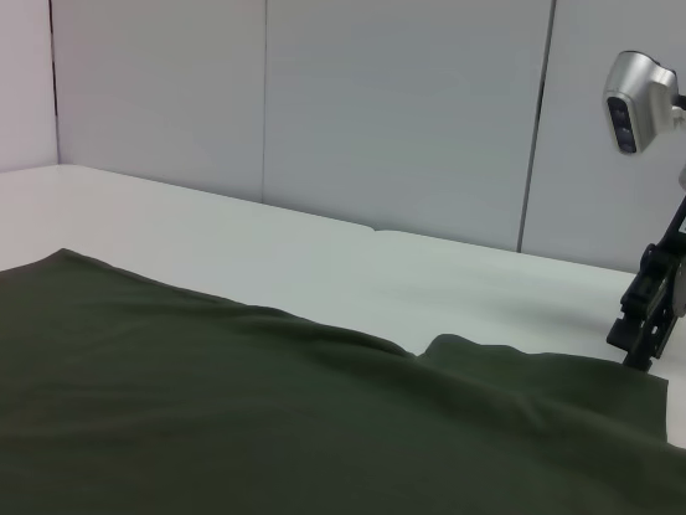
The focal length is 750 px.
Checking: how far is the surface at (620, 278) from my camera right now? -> 0.844 meters
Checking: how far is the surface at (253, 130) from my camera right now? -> 1.084 meters
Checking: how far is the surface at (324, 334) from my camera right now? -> 0.623 meters
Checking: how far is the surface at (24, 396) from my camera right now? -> 0.515 meters
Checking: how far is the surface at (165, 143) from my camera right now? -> 1.165 meters
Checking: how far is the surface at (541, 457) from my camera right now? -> 0.472 meters
